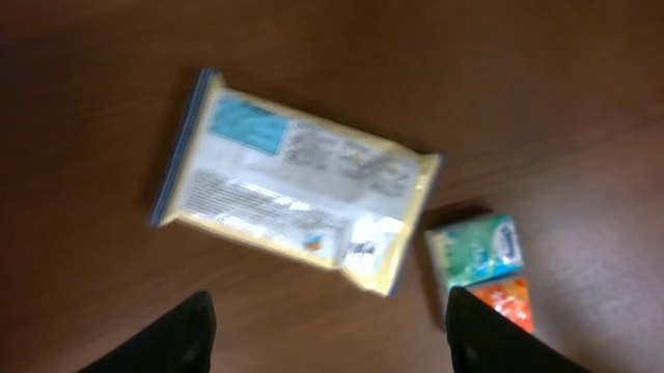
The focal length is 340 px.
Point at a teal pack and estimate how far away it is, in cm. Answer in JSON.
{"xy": [475, 250], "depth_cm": 29.4}
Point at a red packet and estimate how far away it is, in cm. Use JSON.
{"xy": [503, 294], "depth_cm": 29.9}
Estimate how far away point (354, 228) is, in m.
0.287
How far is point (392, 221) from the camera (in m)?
0.290
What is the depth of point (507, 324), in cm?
7.0
